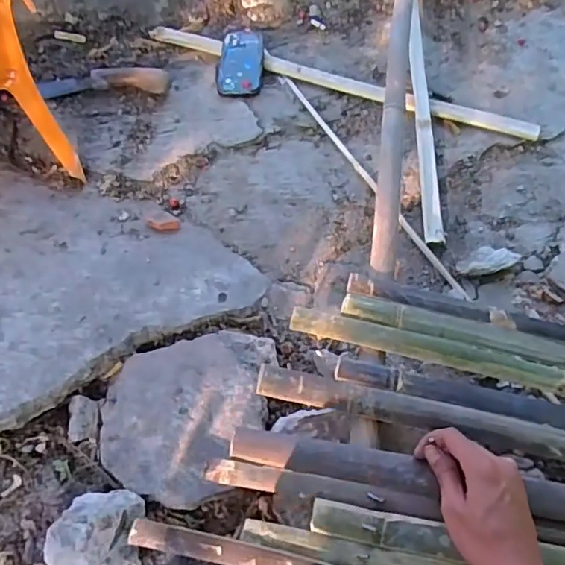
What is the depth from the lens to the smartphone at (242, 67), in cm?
106.0
